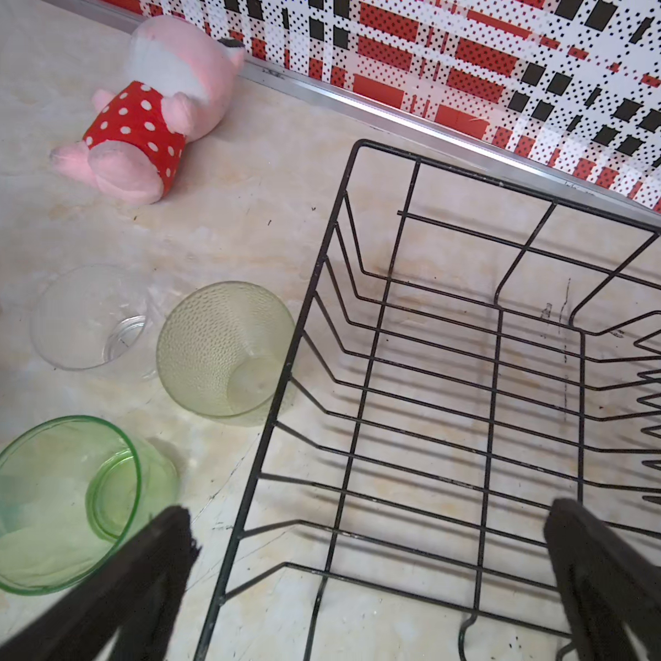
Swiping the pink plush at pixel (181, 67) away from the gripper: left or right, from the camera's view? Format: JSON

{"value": "left"}

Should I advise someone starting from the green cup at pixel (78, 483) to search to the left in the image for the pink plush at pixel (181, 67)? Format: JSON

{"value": "no"}

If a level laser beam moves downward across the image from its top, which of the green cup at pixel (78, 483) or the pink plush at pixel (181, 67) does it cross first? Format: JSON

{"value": "the pink plush"}

